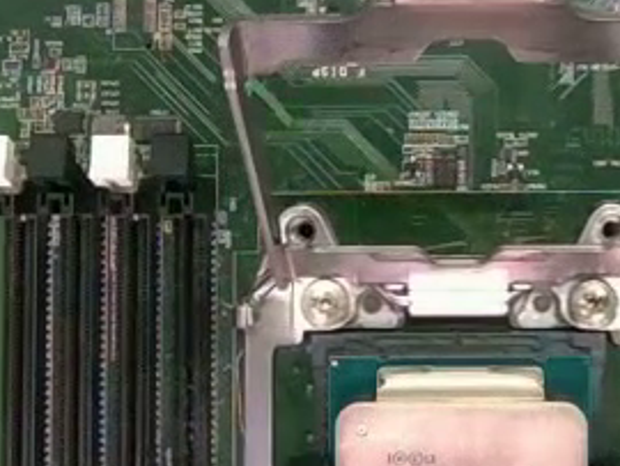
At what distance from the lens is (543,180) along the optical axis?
16.1 cm

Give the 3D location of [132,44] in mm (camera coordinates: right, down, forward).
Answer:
(-33, -35, 170)

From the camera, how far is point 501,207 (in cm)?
16.2

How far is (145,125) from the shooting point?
0.170 meters

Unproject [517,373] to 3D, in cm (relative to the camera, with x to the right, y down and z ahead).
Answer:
(3.6, 2.4, 15.8)

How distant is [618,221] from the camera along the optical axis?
159 millimetres

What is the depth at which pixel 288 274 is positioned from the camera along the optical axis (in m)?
0.165

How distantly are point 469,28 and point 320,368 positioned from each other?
6.6 centimetres

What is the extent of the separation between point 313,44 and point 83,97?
0.144 feet

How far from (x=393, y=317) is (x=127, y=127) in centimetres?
6.0

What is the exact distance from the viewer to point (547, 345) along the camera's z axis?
0.520 ft

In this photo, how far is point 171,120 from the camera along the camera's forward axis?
0.170 metres

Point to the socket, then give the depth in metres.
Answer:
[297,393], 0.166 metres

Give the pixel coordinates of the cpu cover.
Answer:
(474, 10)

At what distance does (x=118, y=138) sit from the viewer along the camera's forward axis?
0.152m

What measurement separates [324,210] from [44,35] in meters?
0.061
